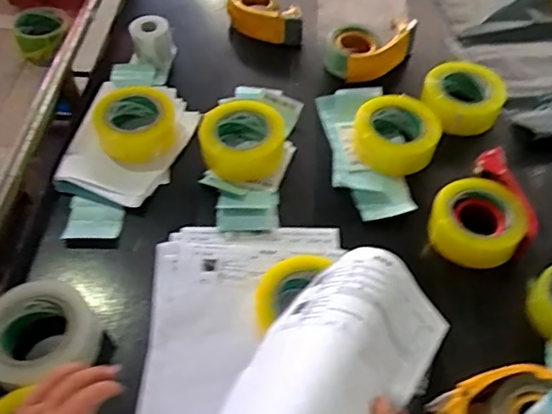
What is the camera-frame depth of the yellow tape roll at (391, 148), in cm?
89.0
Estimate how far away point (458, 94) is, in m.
0.93
